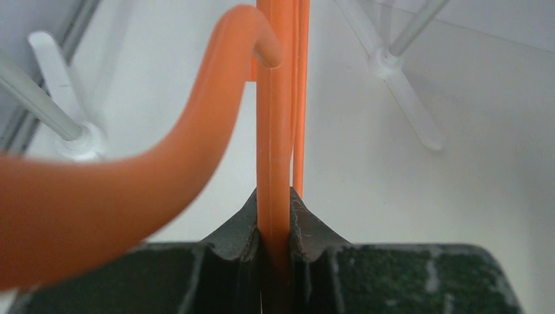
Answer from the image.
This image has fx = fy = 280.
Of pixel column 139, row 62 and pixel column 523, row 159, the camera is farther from pixel column 523, row 159.
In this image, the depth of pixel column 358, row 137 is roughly 48.4 cm.
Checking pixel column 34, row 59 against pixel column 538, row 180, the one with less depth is pixel column 34, row 59.
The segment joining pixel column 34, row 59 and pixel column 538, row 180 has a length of 89.1 cm.
